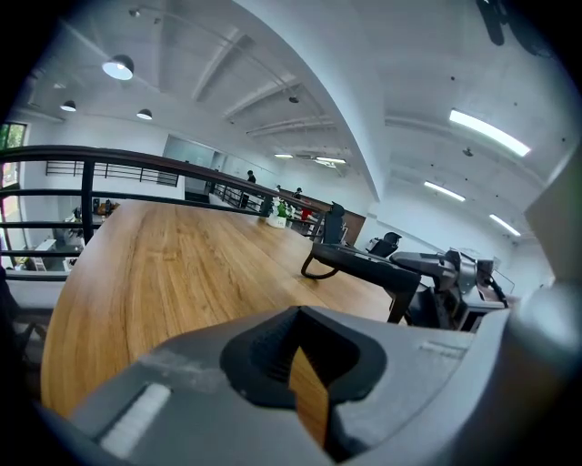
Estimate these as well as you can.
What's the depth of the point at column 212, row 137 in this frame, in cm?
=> 435.4 cm.
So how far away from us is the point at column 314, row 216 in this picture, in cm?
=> 270.7 cm.
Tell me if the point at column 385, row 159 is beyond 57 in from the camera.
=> Yes.
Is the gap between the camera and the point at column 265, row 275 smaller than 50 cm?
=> Yes.
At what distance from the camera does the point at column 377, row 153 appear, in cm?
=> 249.4 cm.
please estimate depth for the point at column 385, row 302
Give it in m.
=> 0.427 m.
